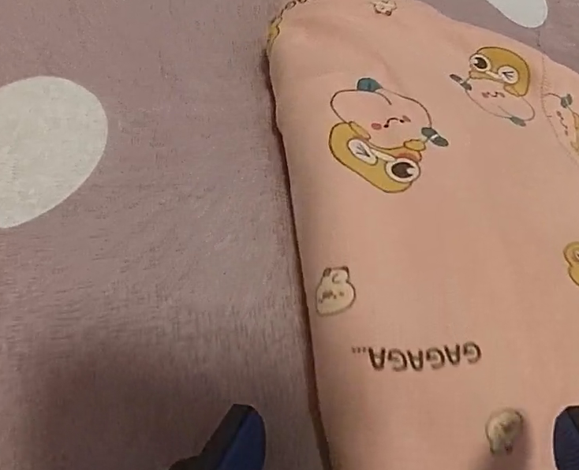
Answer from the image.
The actual distance between the surface at <152, 152> and the surface at <464, 107> is close to 12.0 cm.
From the lens, the surface at <464, 107> is about 18.1 cm away.
The surface at <505, 364> lies at roughly 11.9 cm from the camera.
